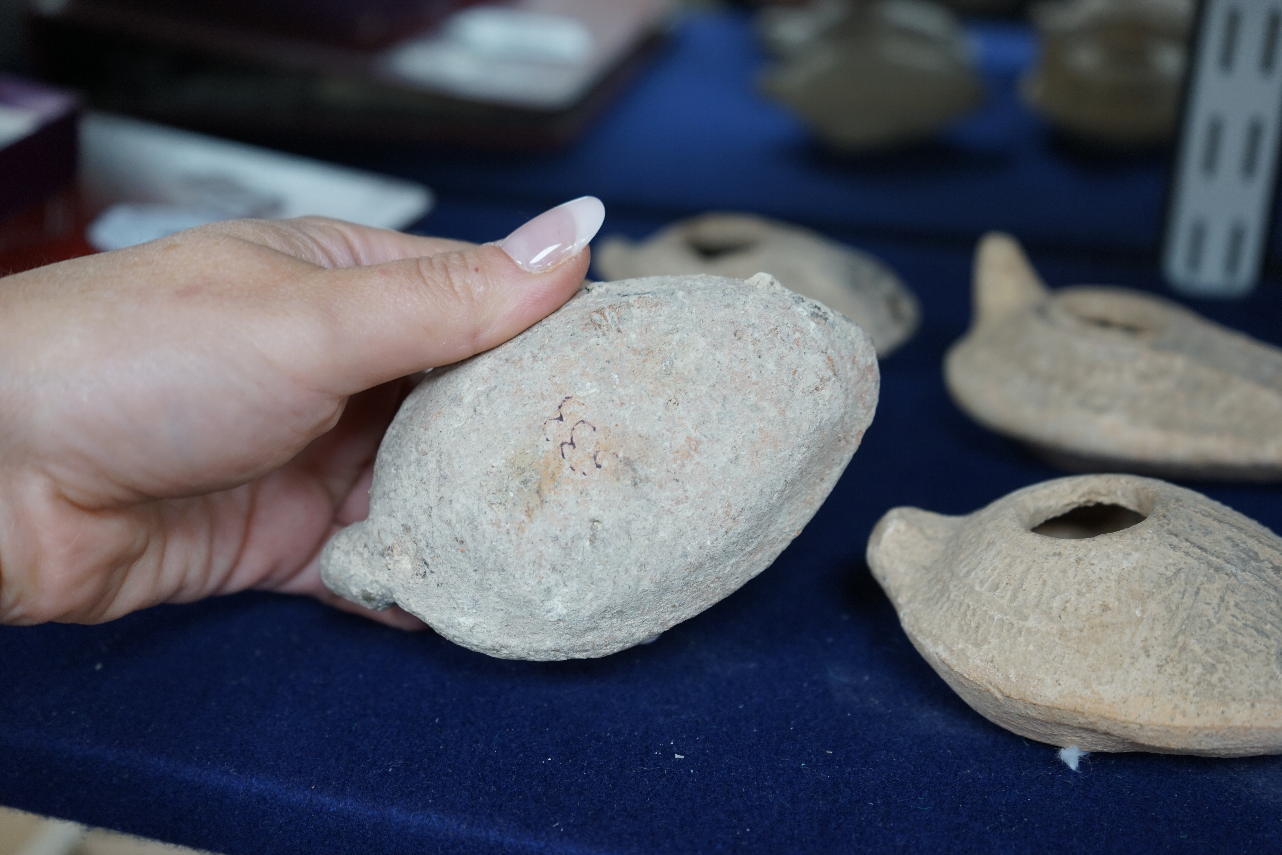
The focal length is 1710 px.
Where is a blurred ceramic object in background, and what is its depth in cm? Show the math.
Position in the image: (779, 260)
Edge pixels: (608, 237), (915, 299)
Apparent size = √((915 − 608)² + (299 − 237)²) = 313 px
Actual size ≈ 8.0 cm
Depth = focal length × actual size ÷ apparent size = 1710 × 8.0 ÷ 313 = 43.7 cm
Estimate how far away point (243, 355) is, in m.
0.282
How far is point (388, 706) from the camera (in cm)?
30.5
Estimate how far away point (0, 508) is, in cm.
28.6
